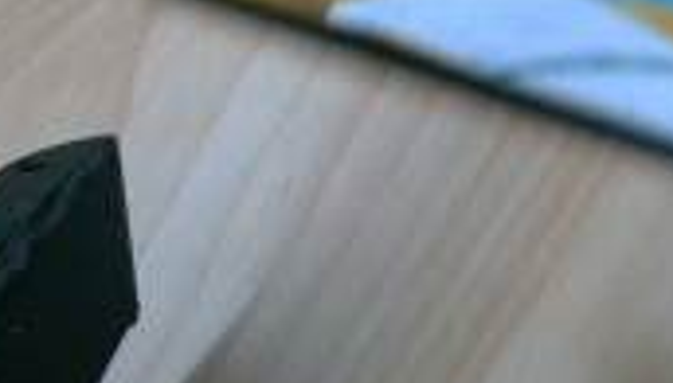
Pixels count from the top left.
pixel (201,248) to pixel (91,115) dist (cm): 2.9
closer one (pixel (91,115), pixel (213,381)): pixel (213,381)
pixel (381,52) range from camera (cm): 13.6
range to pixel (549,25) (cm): 13.6
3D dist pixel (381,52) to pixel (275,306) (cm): 4.5
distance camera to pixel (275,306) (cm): 11.7
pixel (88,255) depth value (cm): 9.1
